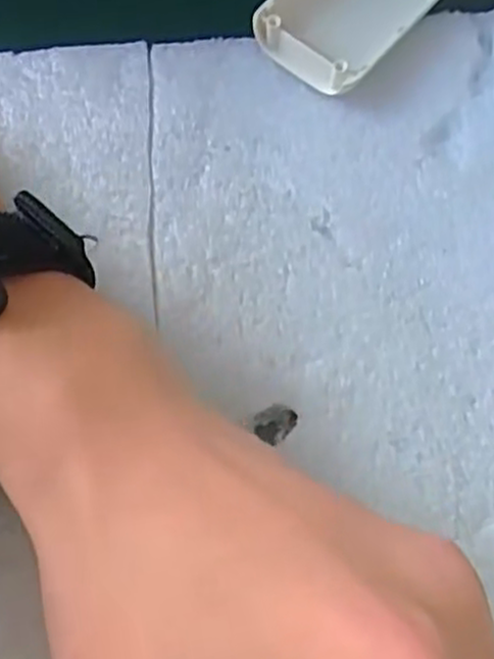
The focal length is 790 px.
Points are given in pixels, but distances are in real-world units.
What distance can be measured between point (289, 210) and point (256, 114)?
1.48 inches

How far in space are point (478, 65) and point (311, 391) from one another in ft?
0.43

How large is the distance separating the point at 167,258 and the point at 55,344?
8.0 cm

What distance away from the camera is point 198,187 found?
253mm

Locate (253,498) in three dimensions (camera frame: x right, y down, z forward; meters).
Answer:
(0.001, 0.033, 0.154)

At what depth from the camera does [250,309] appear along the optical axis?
0.24 meters

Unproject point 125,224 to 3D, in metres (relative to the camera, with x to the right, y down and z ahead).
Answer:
(-0.039, -0.033, 0.246)

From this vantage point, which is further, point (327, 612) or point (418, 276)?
point (418, 276)

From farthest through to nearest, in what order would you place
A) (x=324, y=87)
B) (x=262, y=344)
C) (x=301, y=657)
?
1. (x=324, y=87)
2. (x=262, y=344)
3. (x=301, y=657)

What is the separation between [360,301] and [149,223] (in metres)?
0.07

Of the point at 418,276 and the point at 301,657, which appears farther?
the point at 418,276

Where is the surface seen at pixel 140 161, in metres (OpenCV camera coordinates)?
(-0.035, -0.055, 0.254)

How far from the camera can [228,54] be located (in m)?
0.27

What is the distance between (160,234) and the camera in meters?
0.24

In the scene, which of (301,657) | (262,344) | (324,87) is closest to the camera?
(301,657)

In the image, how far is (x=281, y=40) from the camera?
0.26 meters

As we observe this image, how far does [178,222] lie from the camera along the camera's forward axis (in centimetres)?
24.8

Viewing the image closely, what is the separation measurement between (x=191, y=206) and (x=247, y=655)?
15.3cm

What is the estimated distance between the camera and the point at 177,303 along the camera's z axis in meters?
0.24

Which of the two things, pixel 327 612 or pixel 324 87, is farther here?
pixel 324 87

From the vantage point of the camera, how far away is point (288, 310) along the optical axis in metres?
0.24

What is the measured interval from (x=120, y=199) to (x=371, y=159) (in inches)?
3.28

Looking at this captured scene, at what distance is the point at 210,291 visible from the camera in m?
0.24
